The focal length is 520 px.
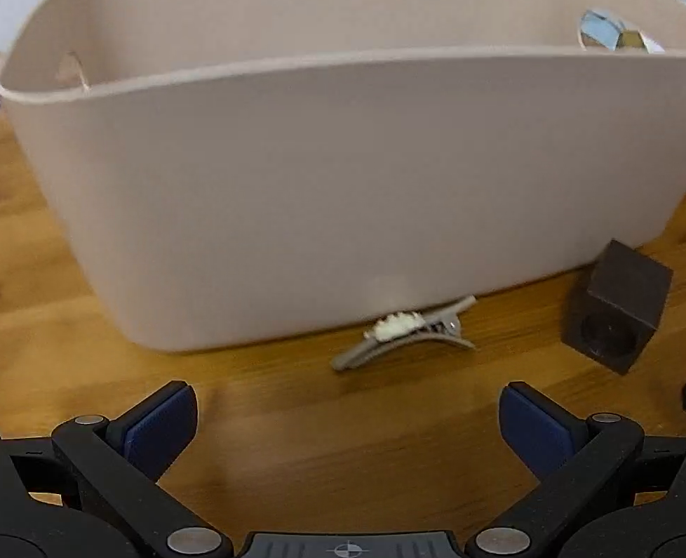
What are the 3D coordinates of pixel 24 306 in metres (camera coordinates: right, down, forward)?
(-0.150, 0.014, 0.214)

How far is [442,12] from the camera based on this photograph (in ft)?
1.006

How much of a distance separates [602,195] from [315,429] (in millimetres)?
137

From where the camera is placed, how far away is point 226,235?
14.4 centimetres

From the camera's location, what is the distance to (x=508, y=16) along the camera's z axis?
31.0 cm

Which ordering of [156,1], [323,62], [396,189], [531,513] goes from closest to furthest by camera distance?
[531,513], [323,62], [396,189], [156,1]

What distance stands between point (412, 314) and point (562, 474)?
11.9cm

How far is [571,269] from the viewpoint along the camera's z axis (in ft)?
0.761

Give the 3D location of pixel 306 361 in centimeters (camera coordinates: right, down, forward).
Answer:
(-1.4, 3.2, 19.9)

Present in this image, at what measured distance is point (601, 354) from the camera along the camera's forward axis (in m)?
0.194

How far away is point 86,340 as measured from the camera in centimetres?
20.2

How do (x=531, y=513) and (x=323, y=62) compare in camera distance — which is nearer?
(x=531, y=513)

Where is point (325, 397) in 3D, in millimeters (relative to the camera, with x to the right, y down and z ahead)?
(-6, 43, 188)

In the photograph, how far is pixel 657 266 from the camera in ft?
0.634

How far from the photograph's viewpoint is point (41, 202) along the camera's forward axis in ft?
0.876

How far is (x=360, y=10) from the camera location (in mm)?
295

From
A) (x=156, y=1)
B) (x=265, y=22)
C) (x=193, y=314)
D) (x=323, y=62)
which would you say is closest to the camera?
(x=323, y=62)

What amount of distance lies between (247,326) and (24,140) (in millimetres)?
97

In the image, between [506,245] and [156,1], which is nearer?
[506,245]

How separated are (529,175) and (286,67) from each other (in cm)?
8.8

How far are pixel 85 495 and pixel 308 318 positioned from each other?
115 millimetres

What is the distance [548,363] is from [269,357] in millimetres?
111

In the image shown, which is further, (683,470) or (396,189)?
(396,189)
